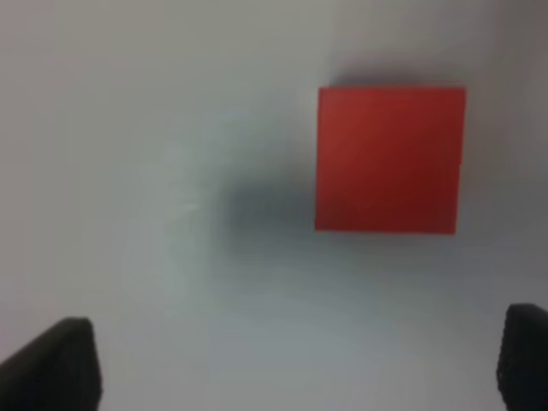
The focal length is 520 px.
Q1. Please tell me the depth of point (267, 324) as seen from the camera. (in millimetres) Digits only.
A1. 191

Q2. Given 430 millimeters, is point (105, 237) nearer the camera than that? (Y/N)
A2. Y.

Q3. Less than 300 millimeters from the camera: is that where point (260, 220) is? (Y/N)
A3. Y.

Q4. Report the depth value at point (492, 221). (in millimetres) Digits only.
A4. 179

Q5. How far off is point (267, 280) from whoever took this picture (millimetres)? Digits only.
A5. 189

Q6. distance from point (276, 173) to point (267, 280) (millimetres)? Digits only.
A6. 39

